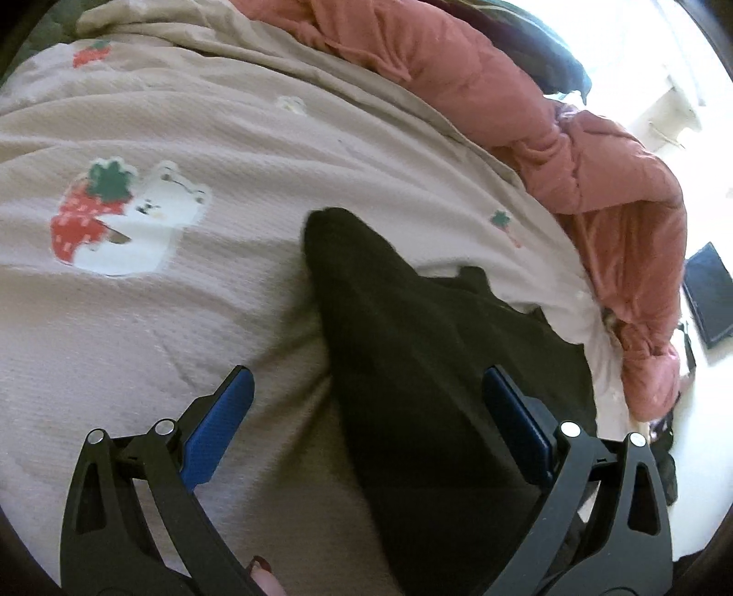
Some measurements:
From the camera, how far is pixel (523, 280)? No need to be exact. Say it as you would aloud.
=> thirty-one centimetres
Check whether the distance from the camera to pixel (604, 237) is below 20 centimetres. Return a boolean.
=> false
Need to know if pixel (207, 420) is further from the camera than pixel (325, 203). Return a boolean.
=> false
Please determine whether pixel (360, 242) is closer to the camera than pixel (582, 401). Return a boolean.
=> true
Is distance camera to pixel (175, 167) smaller than 6 centimetres? Return a boolean.
=> false
Checking: how far is pixel (325, 203) from pixel (582, 401)? No need to be exact. Say it as you would aloud.
=> thirty-seven centimetres
How far is pixel (604, 237) located from pixel (523, 280)? No need to be exact. Say it as you would aloud.
=> forty-one centimetres
